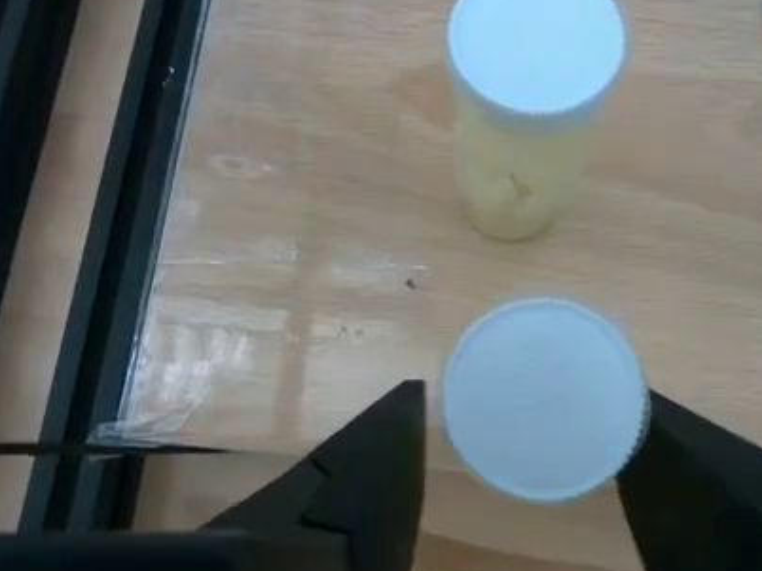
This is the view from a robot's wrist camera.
(1) Distance between end-effector fingertips and the white-capped pale yellow medicine bottle @ (x=543, y=401)? A rough figure will do. Reply in plain English.
Solution: The separation between the fingertips and the white-capped pale yellow medicine bottle @ (x=543, y=401) measures 3 centimetres.
(2) The matching yellowish bottle @ (x=533, y=92) closer than 3 centimetres to the fingertips? Answer yes or no.
Solution: no
